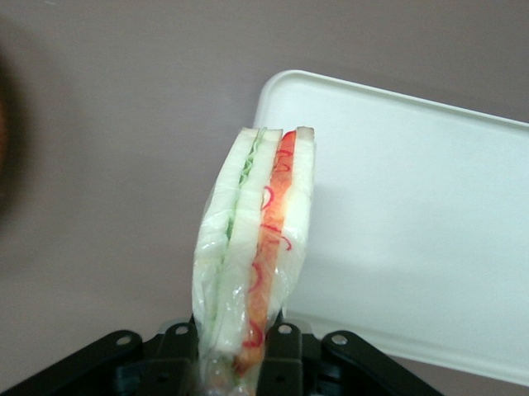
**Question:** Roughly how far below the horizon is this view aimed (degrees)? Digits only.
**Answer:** 87

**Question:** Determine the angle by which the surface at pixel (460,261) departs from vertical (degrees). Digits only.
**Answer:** 90

